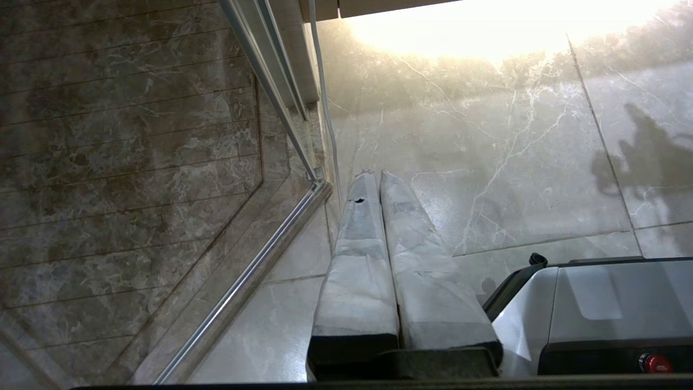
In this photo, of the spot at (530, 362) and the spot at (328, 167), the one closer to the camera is the spot at (530, 362).
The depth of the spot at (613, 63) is 754 mm.
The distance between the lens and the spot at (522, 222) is 680 mm.
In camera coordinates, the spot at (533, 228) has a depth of 676 mm.
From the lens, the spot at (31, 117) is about 776 mm away.
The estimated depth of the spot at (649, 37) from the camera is 767 mm.
